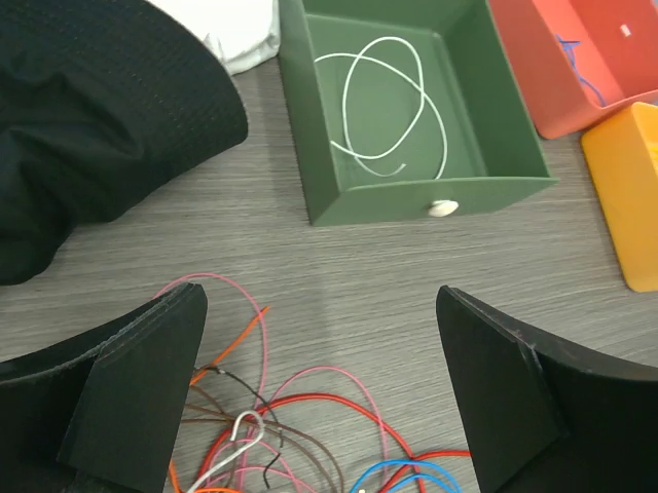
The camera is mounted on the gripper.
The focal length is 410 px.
> The spot at 42,259 is how far from the camera?
189 millimetres
> The spot at 547,219 is how far from the camera?
383 millimetres
> The spot at 166,127 is how far from the camera?
209 millimetres
> The spot at 252,241 is how far from the camera?
271 millimetres
> The spot at 291,77 is how far from the camera?
296 millimetres
